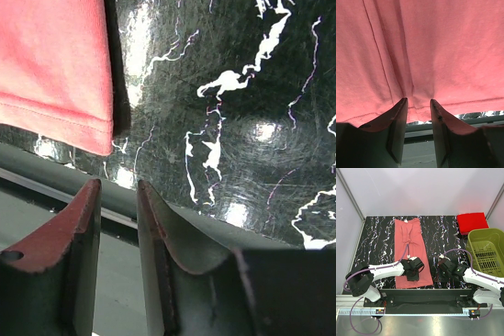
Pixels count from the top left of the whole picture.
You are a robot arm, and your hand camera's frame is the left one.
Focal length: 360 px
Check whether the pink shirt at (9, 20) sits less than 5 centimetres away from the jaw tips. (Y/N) N.
